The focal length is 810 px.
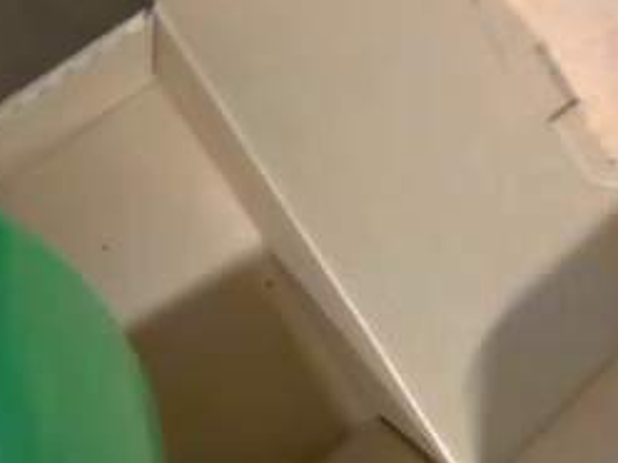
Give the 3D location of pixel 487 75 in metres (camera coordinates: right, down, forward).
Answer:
(0.063, -0.057, 0.313)

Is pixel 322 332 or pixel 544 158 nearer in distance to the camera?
pixel 544 158

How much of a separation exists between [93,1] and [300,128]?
136 mm

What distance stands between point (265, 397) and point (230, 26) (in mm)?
171

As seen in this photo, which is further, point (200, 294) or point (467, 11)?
point (200, 294)

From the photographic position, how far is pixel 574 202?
32.2cm

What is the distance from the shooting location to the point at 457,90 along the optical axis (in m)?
0.305

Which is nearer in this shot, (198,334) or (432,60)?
(432,60)

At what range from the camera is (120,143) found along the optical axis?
0.352 m

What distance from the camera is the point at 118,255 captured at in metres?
0.353

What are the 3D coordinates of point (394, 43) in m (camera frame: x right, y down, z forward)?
(0.029, -0.066, 0.297)

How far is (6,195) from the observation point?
344mm

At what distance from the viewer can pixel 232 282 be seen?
0.361 meters

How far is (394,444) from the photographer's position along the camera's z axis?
0.336m

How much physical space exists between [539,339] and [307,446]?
0.387 feet

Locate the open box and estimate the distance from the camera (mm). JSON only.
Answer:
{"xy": [188, 270], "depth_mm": 358}

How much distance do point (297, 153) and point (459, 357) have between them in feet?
0.293

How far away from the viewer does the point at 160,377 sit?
356mm
